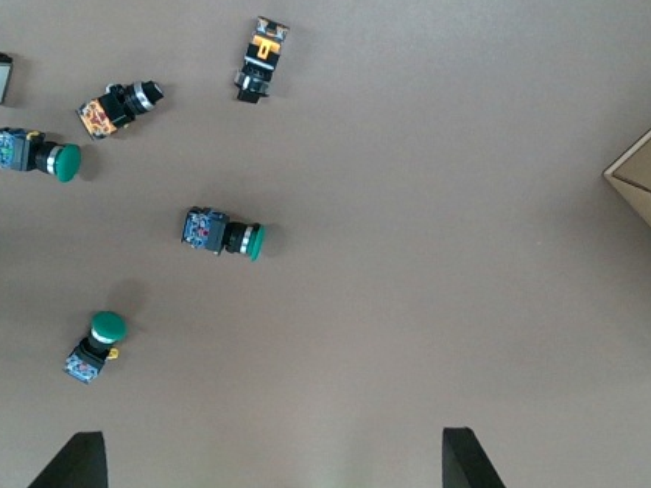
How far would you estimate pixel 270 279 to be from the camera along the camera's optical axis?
61.2 centimetres

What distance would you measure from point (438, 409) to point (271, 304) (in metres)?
0.23

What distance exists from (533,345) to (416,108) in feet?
0.99

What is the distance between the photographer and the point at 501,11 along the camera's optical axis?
1.721 ft

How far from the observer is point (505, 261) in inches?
24.07

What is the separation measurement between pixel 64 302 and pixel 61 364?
79mm

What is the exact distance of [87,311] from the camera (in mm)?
621

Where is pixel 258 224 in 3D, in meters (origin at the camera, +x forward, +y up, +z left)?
(0.579, 0.020, 0.068)

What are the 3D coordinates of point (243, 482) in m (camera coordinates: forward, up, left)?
(0.704, -0.294, 0.101)

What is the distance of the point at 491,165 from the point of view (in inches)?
22.65

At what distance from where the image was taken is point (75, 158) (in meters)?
0.55

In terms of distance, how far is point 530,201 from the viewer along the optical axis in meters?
0.59

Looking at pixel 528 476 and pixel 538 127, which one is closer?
pixel 538 127

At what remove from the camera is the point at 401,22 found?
52.7 cm

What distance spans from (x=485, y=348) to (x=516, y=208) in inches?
6.48

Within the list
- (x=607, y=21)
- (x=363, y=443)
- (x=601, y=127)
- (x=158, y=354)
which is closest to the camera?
(x=607, y=21)

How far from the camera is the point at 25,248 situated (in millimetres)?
594

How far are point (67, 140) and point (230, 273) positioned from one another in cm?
21.2

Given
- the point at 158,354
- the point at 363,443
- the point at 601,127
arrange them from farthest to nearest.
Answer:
the point at 363,443 > the point at 158,354 > the point at 601,127

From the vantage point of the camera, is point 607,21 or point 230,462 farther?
point 230,462

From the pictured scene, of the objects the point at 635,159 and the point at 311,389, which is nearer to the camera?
the point at 635,159

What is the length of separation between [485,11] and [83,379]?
558 millimetres

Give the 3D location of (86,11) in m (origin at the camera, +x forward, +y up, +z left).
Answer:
(0.516, 0.216, 0.222)
